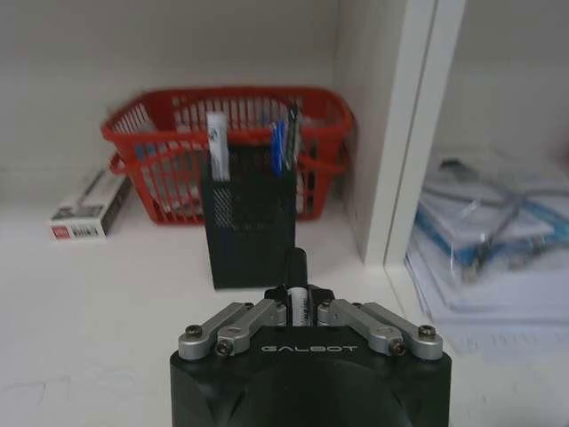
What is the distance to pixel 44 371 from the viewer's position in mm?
241

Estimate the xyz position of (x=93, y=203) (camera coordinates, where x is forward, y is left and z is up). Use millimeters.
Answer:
(391, 212, 14)

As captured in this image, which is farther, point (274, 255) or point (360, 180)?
point (360, 180)

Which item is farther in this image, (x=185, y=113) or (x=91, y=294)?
(x=185, y=113)

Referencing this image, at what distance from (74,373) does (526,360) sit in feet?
1.05

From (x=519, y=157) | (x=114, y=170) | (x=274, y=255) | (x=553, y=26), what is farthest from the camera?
(x=519, y=157)

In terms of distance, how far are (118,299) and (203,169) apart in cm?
13.8

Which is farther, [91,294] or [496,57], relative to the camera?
[496,57]

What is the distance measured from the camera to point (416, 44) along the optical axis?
227mm

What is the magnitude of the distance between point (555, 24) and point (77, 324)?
627mm

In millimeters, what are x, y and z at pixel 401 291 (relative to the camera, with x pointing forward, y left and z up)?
(305, -106, -67)

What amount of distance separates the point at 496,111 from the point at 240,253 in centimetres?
44.2

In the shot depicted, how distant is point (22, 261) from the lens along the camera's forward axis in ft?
1.12

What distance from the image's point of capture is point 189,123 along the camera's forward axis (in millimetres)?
474

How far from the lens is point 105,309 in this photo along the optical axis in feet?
0.95

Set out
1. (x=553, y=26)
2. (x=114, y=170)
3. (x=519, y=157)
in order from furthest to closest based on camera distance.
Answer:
(x=519, y=157) → (x=553, y=26) → (x=114, y=170)

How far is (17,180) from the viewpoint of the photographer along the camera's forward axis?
1.608 ft

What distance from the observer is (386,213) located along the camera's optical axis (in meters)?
0.30

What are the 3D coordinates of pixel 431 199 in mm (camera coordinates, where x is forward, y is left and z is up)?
(341, -149, 16)

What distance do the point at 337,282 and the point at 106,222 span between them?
256mm

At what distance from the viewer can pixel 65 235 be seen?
0.37 meters

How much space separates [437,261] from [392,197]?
0.254 ft

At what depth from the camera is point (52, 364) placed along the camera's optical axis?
246 millimetres
